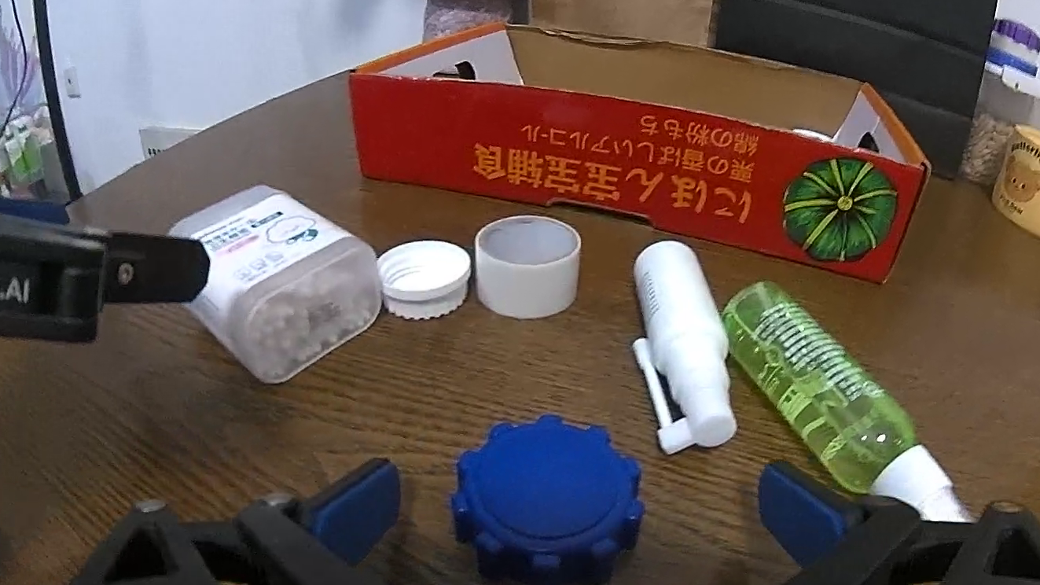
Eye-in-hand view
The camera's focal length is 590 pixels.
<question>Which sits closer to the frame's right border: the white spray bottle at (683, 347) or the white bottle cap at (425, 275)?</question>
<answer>The white spray bottle</answer>
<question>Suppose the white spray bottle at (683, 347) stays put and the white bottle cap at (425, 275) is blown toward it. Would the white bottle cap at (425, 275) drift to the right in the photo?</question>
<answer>Yes</answer>
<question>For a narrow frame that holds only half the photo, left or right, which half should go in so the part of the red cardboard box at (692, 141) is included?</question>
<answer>Right</answer>
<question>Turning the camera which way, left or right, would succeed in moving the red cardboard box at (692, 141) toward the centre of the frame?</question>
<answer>Right</answer>
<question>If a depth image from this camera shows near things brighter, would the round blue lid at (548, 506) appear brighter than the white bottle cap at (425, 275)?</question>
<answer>Yes</answer>
